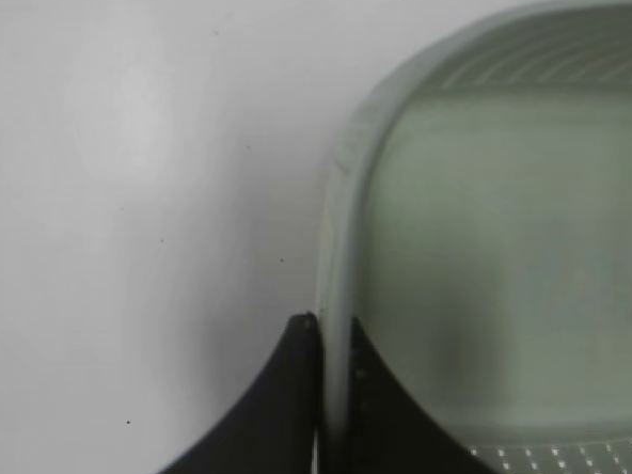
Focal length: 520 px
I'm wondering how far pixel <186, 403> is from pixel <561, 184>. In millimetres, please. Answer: About 202 millimetres
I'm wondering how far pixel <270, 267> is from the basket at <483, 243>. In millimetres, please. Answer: About 98 millimetres
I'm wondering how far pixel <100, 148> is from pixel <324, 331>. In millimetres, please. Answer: About 160 millimetres
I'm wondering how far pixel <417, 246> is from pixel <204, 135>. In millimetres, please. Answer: About 107 millimetres
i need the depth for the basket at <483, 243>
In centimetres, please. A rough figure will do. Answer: About 24 centimetres
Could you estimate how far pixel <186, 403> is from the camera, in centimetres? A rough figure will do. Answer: About 25 centimetres
